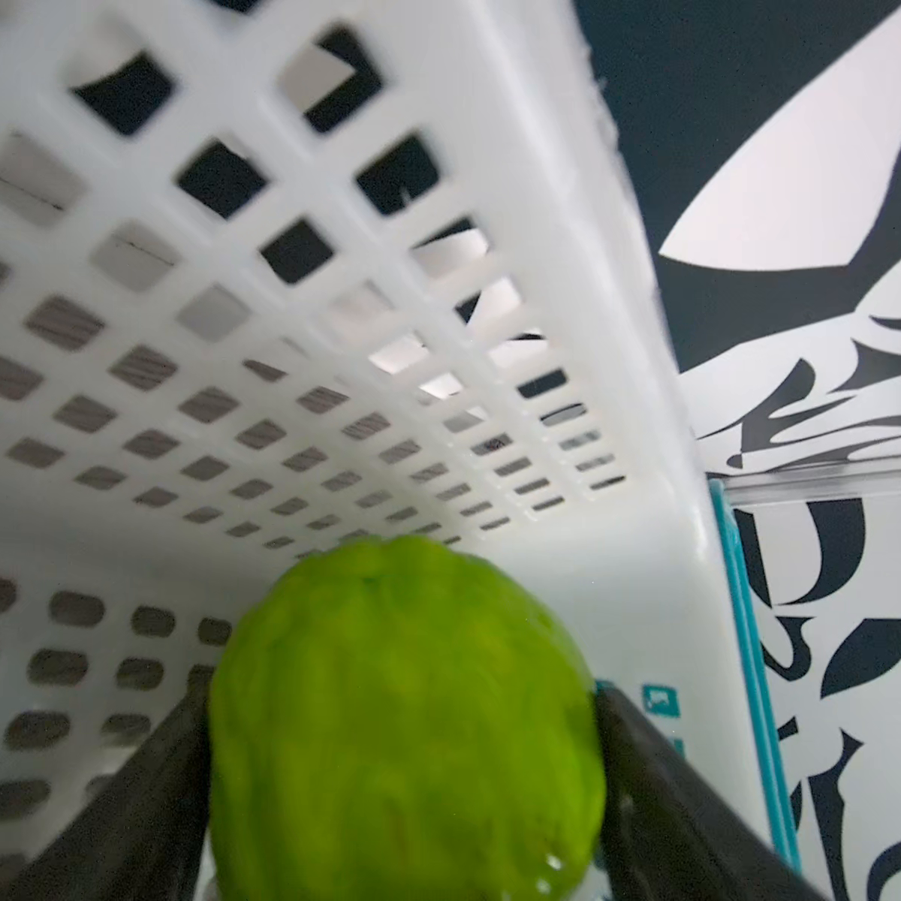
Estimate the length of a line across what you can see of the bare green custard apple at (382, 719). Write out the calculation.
True size ≈ 6.3 cm
Endpoints: (209, 719), (593, 719)
Apparent size = 593 - 209 = 384 px
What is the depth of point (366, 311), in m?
0.073
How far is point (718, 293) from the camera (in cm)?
21.4
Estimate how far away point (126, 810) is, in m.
0.066
